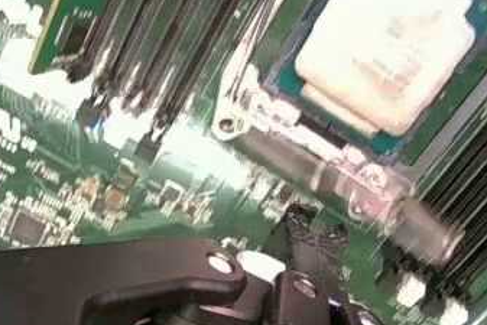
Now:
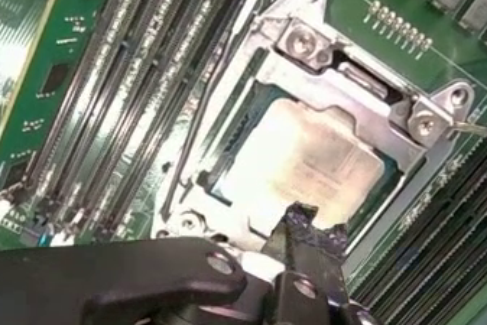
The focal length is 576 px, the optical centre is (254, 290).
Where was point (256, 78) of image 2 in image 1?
out of view
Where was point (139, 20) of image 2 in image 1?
out of view
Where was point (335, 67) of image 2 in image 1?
out of view
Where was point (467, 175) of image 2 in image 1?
out of view
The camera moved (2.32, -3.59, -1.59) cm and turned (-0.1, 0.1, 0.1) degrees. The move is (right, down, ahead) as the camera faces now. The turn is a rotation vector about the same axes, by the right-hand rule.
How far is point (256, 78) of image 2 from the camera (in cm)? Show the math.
Same point in image 1: out of view, so can't triangulate
Depth by eye ≈ 17.2 cm
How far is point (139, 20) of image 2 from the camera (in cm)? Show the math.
Same point in image 1: out of view, so can't triangulate
Depth by eye ≈ 16.7 cm
